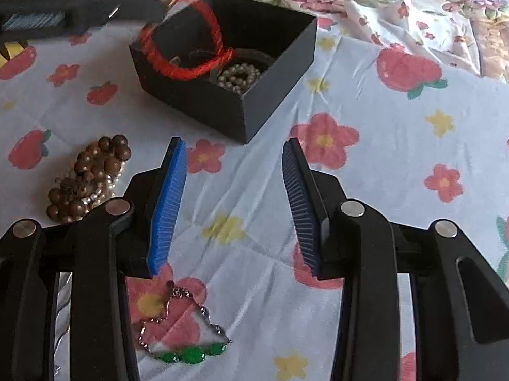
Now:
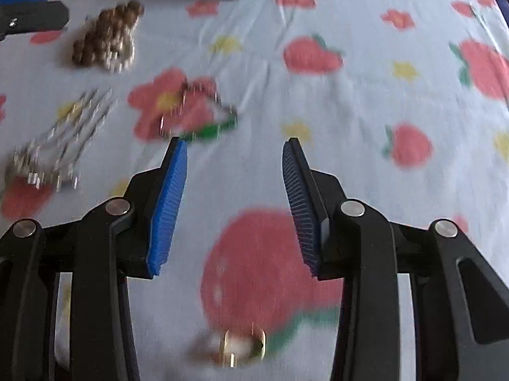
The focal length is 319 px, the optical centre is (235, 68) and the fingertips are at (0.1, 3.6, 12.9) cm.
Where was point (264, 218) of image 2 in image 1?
out of view
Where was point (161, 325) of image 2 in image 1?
out of view
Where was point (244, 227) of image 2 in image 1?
out of view
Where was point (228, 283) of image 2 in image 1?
out of view
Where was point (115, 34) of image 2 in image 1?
[94, 190]
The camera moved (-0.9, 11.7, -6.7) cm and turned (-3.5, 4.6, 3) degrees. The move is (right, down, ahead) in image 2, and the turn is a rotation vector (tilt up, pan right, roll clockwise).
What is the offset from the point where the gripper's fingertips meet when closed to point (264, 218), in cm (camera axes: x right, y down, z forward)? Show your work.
Same point in image 1: out of view, so can't triangulate
Estimated depth ≈ 15.6 cm
Right of the camera ≈ 1.6 cm
Down from the camera ≈ 8.0 cm
Offset = (right, down, depth) − fingertips = (1.6, 8.0, 15.6) − (0.1, 3.6, 12.9) = (1.5, 4.4, 2.7) cm
Between the fingers? no
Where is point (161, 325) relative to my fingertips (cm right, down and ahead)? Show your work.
Same point in image 1: out of view, so can't triangulate
Estimated depth ≈ 11.3 cm
Right of the camera ≈ -3.6 cm
Down from the camera ≈ 12.4 cm
Offset = (right, down, depth) − fingertips = (-3.6, 12.4, 11.3) − (0.1, 3.6, 12.9) = (-3.7, 8.8, -1.6) cm
Between the fingers? no
